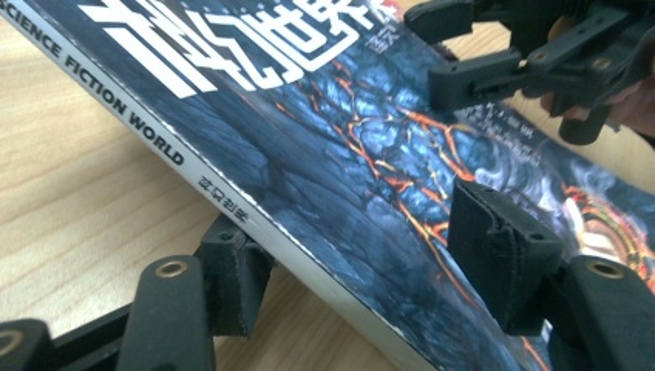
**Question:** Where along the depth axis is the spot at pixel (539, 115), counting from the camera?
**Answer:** Around 29.6 centimetres.

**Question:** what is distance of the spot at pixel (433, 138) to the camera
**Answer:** Around 15.4 centimetres.

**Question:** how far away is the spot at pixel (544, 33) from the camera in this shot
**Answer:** Around 19.2 centimetres.

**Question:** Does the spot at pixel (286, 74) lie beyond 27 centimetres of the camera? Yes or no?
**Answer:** No.

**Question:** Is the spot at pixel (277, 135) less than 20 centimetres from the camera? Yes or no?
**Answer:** Yes.

